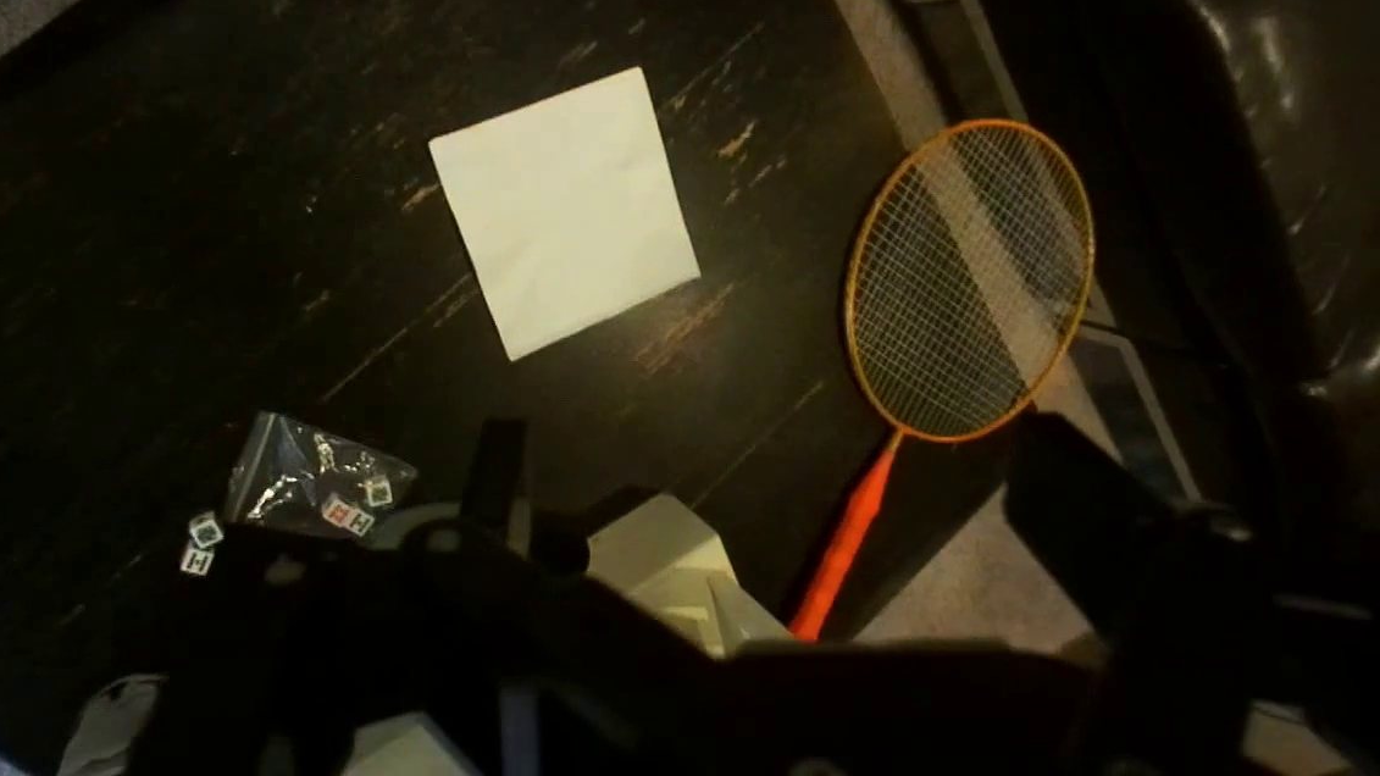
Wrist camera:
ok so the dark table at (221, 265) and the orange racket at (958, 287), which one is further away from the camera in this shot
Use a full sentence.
Depth comparison of the dark table at (221, 265) and the orange racket at (958, 287): the farther is the orange racket.
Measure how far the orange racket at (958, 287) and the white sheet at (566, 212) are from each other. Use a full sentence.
Between the orange racket at (958, 287) and the white sheet at (566, 212), the distance is 37.4 cm.
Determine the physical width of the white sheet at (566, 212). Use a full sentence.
The breadth of the white sheet at (566, 212) is about 16.8 cm.
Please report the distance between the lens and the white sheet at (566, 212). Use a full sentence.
Along the camera's viewing axis, the white sheet at (566, 212) is 66.2 cm out.
